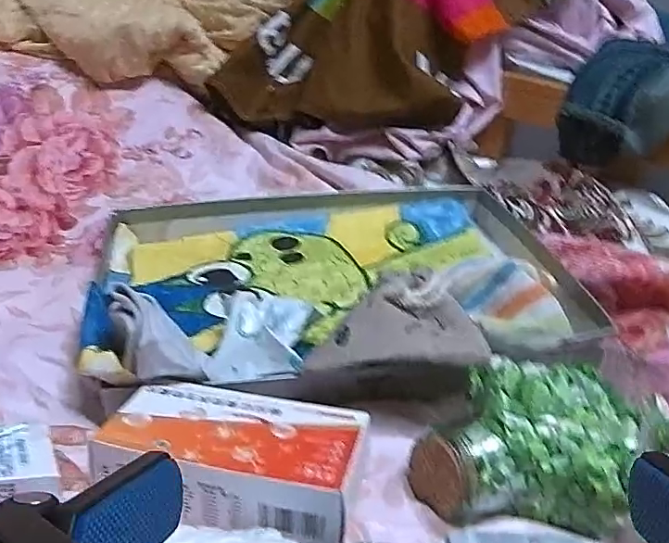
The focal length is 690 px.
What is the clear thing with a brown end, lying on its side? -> It's a clear jar or bottle with a brown, cork-like stopper.
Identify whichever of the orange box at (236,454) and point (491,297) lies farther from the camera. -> Point (491,297).
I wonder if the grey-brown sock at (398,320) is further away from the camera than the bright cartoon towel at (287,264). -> No.
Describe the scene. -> An open, shallow box of colourful folded cloths sits on pink floral bedding. In front of it are an orange and white carton and a clear jar filled with small green pieces. Rumpled fabrics and clothes lie behind, and two dark gripper fingers with blue pads show at the bottom edges.
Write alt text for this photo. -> A box of colourful cloths on a floral bedspread, with a carton and a jar of green pieces in front.
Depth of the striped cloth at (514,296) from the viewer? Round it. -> 44 cm.
